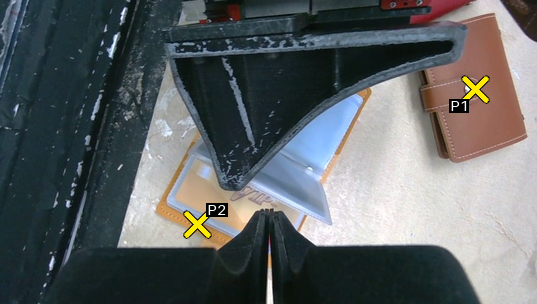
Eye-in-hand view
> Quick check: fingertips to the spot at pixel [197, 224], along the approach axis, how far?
1.4 in.
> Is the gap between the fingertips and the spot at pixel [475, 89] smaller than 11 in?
Yes.
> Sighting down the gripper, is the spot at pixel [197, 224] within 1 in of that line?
No.
